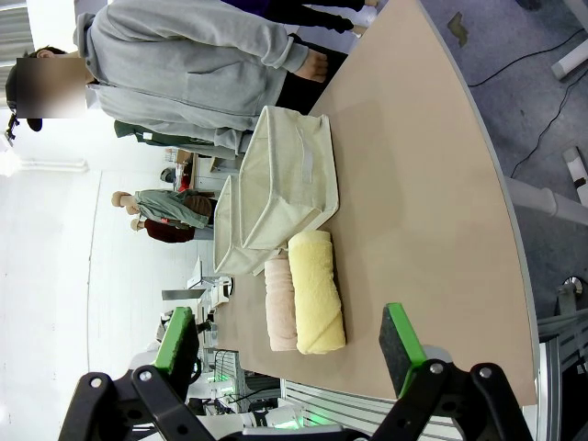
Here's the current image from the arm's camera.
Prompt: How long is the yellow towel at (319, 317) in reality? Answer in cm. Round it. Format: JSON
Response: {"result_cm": 21}

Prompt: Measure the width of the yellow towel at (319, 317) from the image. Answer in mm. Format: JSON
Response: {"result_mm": 72}

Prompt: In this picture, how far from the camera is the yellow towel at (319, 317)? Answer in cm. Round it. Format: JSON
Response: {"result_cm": 53}

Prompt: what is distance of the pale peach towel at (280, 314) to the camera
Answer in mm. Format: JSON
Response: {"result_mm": 688}

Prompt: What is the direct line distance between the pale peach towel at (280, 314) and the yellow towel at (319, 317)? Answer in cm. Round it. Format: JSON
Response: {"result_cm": 18}

